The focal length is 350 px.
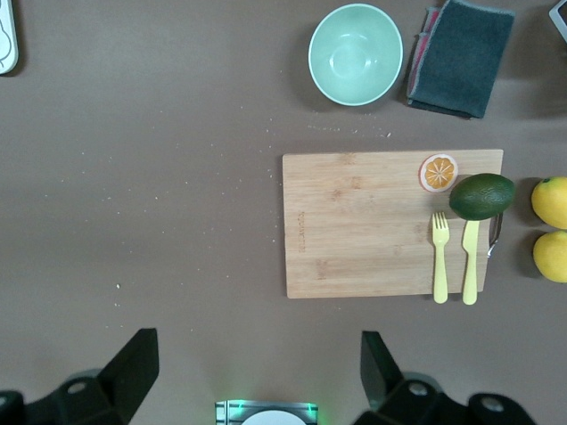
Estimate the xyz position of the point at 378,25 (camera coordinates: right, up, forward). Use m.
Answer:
(0.124, 0.245, 0.447)

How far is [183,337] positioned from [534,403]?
67.6 cm

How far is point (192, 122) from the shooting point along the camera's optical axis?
0.511 m

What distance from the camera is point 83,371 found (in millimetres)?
634

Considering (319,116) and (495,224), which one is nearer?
(319,116)

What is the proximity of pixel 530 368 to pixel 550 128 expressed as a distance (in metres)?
0.436

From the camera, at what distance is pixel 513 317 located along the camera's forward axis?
1.968 feet

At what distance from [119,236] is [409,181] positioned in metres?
0.468

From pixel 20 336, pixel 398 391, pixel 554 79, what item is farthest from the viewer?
pixel 20 336

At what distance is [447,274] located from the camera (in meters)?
0.559

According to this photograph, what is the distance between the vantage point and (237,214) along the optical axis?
0.550m

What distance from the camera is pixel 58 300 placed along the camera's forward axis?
1.949ft

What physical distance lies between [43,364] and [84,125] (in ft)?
1.479

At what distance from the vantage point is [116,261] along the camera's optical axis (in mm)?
574

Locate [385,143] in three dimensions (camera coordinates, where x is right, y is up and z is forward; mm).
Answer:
(154, 103, 517)

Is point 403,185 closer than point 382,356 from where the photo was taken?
No

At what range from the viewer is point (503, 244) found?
0.562 metres

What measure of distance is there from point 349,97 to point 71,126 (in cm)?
41.0

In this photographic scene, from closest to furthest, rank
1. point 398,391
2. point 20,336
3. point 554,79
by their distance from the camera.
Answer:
point 398,391 < point 554,79 < point 20,336

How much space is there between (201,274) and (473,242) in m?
0.443

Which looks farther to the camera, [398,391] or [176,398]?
[176,398]

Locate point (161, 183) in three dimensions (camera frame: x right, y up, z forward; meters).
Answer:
(-0.189, 0.044, 0.537)

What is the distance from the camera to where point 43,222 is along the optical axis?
554mm
